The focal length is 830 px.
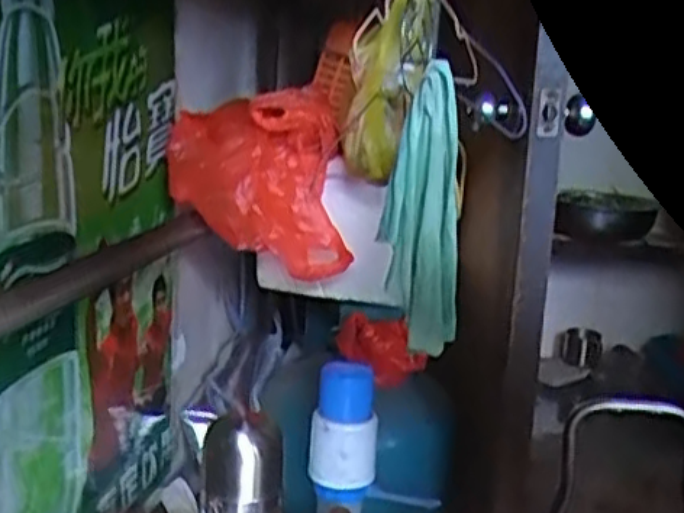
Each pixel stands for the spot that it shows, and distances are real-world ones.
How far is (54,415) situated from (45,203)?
24.0 centimetres

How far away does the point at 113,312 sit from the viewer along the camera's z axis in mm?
1064

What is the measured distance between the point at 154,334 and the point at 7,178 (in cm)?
49.8

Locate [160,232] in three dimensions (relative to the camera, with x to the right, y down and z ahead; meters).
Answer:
(-0.244, -0.032, 1.110)

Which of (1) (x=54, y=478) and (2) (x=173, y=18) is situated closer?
(1) (x=54, y=478)

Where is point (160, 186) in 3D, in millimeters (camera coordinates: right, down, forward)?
(-264, -102, 1204)

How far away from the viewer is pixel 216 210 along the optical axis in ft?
3.787

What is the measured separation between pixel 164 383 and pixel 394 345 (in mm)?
382

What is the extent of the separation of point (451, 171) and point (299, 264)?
0.299 meters

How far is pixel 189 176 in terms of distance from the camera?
1.172 metres

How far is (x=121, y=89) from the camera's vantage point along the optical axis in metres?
1.076

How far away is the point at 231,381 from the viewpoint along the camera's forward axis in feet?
4.793

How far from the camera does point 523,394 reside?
45.08 inches

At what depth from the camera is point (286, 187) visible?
1158mm

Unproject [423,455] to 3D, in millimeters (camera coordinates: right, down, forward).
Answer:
(127, 310, 1301)

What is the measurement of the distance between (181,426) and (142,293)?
30.3 centimetres

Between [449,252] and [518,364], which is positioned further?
[518,364]

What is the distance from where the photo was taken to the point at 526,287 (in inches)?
45.18

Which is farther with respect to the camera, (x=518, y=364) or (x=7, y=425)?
(x=518, y=364)

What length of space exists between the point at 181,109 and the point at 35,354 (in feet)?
1.858

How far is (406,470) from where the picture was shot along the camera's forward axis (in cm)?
128.1

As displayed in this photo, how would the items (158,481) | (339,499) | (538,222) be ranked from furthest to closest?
1. (158,481)
2. (538,222)
3. (339,499)

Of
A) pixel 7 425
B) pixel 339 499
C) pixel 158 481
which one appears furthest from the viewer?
pixel 158 481
